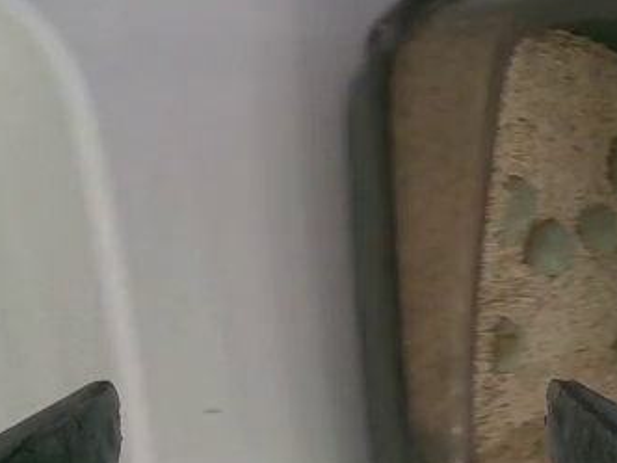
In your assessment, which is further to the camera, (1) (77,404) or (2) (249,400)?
(2) (249,400)

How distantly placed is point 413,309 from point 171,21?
0.574 feet

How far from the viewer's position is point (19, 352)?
311 millimetres

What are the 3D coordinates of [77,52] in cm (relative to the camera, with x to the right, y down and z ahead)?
(-10.1, -7.7, 33.1)

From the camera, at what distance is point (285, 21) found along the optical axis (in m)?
0.379

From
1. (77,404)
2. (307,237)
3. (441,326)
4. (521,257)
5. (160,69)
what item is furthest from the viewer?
(521,257)

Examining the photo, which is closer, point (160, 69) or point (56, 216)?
point (56, 216)

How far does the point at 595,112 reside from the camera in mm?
443

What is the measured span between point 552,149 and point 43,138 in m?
0.283

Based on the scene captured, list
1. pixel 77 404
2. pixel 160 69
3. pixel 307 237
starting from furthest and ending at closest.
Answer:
pixel 307 237, pixel 160 69, pixel 77 404

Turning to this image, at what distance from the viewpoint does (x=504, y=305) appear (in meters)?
0.418

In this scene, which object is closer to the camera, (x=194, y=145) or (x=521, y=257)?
(x=194, y=145)

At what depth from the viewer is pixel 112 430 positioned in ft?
0.471

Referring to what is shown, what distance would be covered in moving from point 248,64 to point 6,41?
13.3 cm

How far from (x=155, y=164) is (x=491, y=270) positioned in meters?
0.200

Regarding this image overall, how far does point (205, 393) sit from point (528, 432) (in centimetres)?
20.9

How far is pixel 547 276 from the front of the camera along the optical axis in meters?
0.432

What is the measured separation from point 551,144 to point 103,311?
0.269 meters

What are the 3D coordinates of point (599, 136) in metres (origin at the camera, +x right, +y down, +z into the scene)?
(0.180, -0.058, 0.447)

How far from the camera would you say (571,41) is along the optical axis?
0.436m

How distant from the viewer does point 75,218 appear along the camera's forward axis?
0.307 meters

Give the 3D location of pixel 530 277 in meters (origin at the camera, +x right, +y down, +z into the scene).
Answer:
(0.133, 0.028, 0.427)

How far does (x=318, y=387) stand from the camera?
37.8 cm
